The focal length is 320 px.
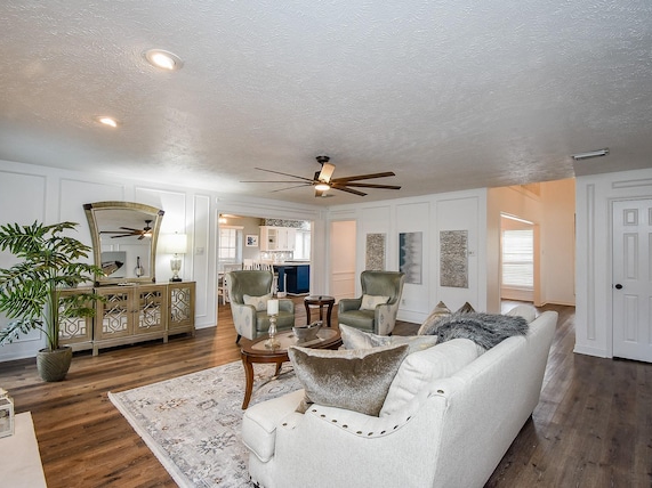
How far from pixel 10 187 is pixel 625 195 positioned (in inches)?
295

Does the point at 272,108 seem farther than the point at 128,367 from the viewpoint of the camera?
No

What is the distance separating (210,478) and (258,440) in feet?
1.77

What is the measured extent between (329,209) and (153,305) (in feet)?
13.8

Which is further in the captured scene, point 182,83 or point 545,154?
point 545,154

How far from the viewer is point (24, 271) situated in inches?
132

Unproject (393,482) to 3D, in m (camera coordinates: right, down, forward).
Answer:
(0.25, 0.88, 1.18)

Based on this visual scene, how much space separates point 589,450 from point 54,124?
15.4 ft

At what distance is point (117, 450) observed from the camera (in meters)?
2.16

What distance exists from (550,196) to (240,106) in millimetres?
8301

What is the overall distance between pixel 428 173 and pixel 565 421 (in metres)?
2.95

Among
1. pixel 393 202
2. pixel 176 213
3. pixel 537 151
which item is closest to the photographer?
pixel 537 151

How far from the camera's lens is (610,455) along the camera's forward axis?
2072 mm

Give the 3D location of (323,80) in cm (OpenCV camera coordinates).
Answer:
(-1, -99, 196)

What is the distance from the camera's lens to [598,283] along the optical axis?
13.5ft

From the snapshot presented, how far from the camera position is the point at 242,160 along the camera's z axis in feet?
12.1

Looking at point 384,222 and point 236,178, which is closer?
point 236,178

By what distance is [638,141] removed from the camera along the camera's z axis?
9.48ft

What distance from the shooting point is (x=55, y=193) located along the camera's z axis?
4.22m

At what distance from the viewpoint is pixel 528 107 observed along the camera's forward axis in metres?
2.26

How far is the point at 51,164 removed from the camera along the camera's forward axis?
405 centimetres

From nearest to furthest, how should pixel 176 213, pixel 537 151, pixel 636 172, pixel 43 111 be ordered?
pixel 43 111 → pixel 537 151 → pixel 636 172 → pixel 176 213

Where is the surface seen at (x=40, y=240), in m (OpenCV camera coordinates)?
(-2.90, -0.04, 3.39)
